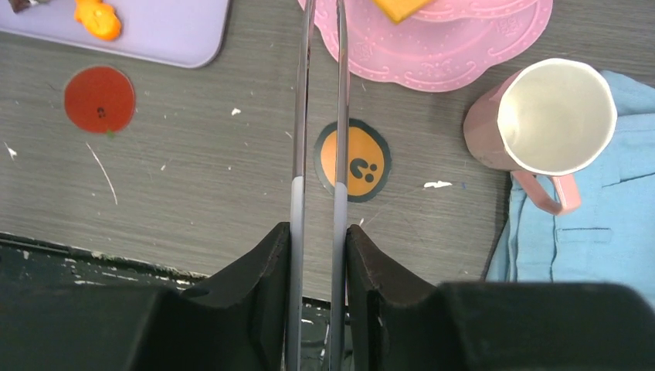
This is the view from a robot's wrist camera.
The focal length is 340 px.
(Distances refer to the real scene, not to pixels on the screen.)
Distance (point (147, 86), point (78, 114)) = 90 millimetres
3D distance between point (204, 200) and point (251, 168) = 66 millimetres
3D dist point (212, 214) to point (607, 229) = 404 millimetres
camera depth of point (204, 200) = 380 millimetres
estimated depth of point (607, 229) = 317 millimetres
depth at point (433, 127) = 354 millimetres
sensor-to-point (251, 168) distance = 373 millimetres
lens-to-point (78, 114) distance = 385 millimetres
